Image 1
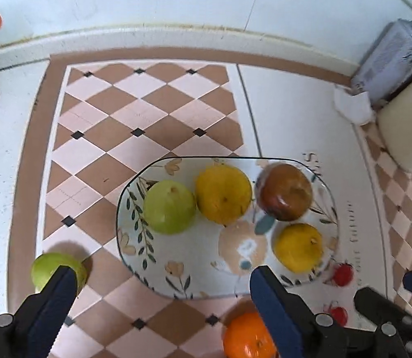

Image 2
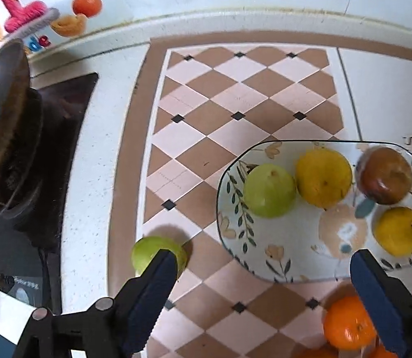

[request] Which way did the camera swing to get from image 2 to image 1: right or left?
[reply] right
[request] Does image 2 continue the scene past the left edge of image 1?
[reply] yes
